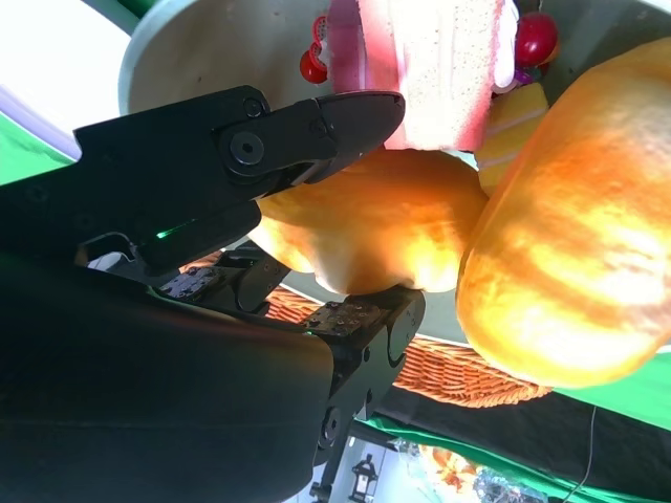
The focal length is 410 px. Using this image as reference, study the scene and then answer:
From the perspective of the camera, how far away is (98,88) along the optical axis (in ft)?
0.863

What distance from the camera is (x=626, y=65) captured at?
0.101 metres

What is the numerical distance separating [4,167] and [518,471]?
1003 mm

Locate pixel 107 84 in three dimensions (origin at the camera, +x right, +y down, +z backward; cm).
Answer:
(-14.9, -10.6, -25.7)

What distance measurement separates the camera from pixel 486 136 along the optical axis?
135mm

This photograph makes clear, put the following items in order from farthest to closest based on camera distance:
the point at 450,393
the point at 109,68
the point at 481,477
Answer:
the point at 481,477
the point at 450,393
the point at 109,68

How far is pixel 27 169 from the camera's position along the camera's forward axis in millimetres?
451

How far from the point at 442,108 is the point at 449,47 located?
0.068ft

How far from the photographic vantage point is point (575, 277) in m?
0.094

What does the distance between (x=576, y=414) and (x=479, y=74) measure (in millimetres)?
925

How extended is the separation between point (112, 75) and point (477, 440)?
85.3 cm

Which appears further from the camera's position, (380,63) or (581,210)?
(380,63)

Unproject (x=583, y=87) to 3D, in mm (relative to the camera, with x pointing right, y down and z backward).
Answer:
(62, -42, -104)

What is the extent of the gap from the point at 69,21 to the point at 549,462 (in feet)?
3.191

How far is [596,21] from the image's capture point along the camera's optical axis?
0.447ft

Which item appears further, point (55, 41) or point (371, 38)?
point (55, 41)

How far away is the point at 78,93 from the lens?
0.272m

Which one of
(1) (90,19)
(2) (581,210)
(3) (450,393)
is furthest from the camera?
(3) (450,393)

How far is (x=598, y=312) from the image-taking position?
0.092 metres

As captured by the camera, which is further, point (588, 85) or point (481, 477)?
point (481, 477)

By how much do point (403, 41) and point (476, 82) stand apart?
24 mm

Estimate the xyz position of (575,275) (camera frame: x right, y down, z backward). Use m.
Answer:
(0.054, 0.006, -0.094)

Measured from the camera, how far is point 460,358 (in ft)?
0.888
